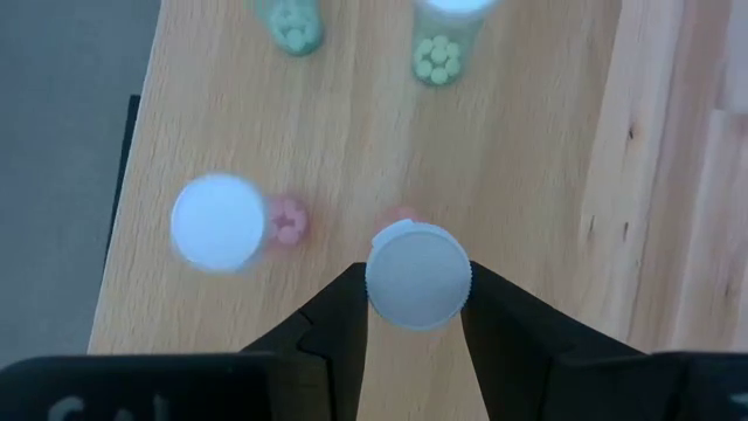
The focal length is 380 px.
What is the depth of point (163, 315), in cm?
16.2
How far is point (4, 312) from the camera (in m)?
1.174
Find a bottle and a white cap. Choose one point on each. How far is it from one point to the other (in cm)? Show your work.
Bottle: at (284, 22), depth ~ 14.8 cm
White cap: at (418, 274), depth ~ 9.1 cm
Difference in the image plane ~ 10.1 cm
Depth difference = 14.8 - 9.1 = 5.7 cm
Straight-line distance = sqrt(difference in the image plane**2 + depth difference**2) = sqrt(10.1**2 + 5.7**2) = 11.6 cm
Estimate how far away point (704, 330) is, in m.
0.291
